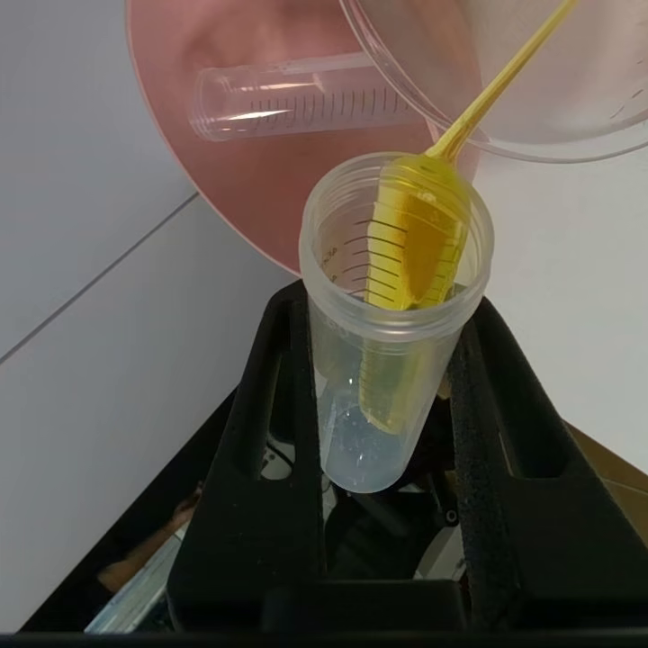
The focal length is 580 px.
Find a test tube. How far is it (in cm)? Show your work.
Location: (326, 93)
Edge pixels: (299, 59), (307, 131)
Size in the image = sqrt((307 - 299)^2 + (131 - 59)^2) = 72 px
True size ≈ 2.8 cm
Distance = focal length * true size / size in the image = 580 * 2.8 / 72 = 22.6 cm
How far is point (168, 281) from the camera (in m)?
0.482
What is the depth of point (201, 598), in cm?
6.5
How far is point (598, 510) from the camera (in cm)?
7.3
